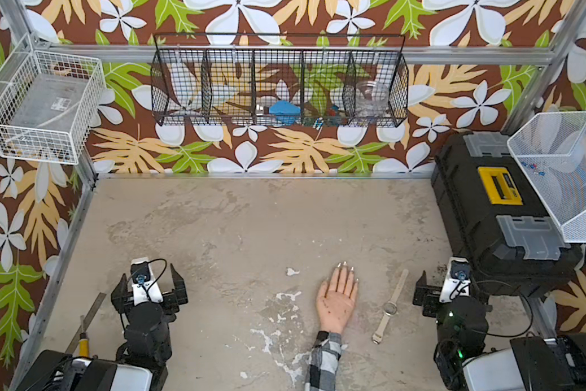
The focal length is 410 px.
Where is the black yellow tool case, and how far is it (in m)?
(504, 239), 0.869 m
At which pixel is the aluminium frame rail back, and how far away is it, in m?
(139, 47), 0.949 m
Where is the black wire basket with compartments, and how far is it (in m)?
(239, 79), 1.001 m
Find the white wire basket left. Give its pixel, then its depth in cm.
(41, 107), 86.6 cm
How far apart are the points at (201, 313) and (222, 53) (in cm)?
60.4
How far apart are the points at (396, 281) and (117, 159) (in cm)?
86.0
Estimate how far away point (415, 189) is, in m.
1.20
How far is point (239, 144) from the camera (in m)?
1.20
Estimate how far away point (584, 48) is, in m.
0.89
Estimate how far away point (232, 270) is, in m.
1.04
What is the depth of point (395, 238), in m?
1.09
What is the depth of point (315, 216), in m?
1.15
